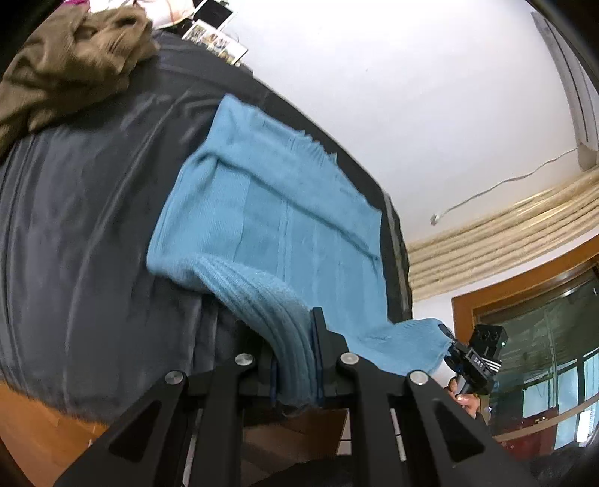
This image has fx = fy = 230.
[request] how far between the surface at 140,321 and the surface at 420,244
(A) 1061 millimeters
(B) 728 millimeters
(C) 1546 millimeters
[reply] C
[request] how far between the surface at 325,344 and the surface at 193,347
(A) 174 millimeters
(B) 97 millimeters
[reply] A
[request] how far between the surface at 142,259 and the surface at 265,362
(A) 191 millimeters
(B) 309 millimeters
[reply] A
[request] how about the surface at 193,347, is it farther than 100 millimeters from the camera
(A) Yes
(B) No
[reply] A
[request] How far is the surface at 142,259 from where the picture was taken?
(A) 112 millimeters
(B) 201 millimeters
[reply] B
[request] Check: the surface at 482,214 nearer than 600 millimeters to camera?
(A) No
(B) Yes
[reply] A
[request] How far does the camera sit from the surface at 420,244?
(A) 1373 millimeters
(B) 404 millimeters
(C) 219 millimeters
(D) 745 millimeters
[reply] A
